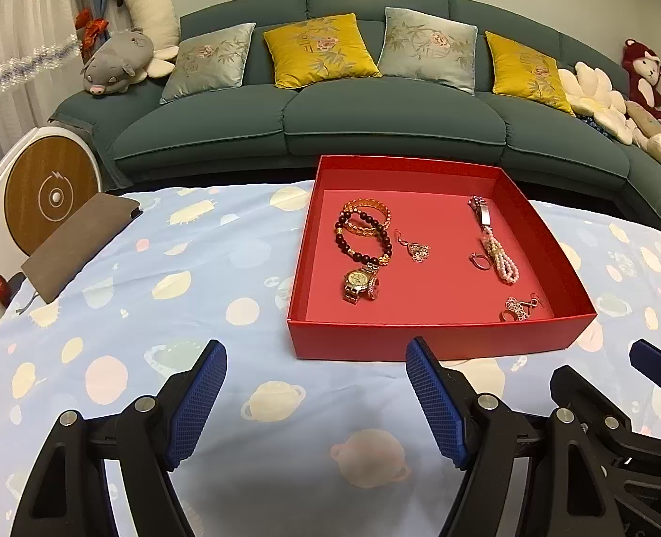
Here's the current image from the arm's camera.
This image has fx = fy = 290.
Query: Estimate the distance between the camera and the green sofa located at (391, 125). Reply in plain English.
Result: 75.7 cm, roughly.
Query: Which has the larger depth value, the red box located at (438, 338) or the gold watch located at (358, 282)? Reply in plain English.
Result: The gold watch is more distant.
Query: I need to know which is nearer the camera, the spot at pixel (302, 19) or the spot at pixel (103, 322). Reply in plain English.
Result: Going with the spot at pixel (103, 322).
Query: Quick one: depth of the silver watch located at (481, 214)? Reply in plain English.
Result: Depth: 30.8 cm.
Query: Could you estimate how far the spot at pixel (290, 123) is from the camera? Reply in plain English.
Result: About 79.2 cm from the camera.
Query: Does the spot at pixel (173, 135) lie farther from the camera than the blue tablecloth located at (202, 263)? True or false?
Result: true
Query: Which one is farther, camera-wise: the spot at pixel (157, 47) or the spot at pixel (129, 331)? Reply in plain English.
Result: It would be the spot at pixel (157, 47).
